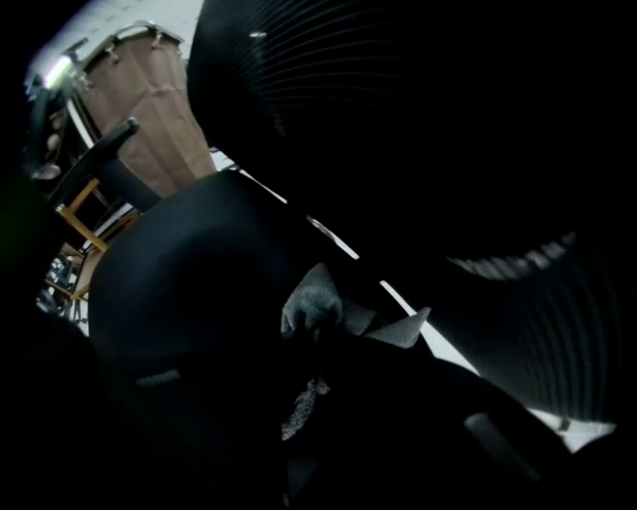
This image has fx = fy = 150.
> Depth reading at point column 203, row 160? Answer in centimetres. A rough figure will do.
About 53 cm.
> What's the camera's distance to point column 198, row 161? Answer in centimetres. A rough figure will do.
About 49 cm.
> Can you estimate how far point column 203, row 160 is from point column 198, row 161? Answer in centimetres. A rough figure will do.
About 4 cm.
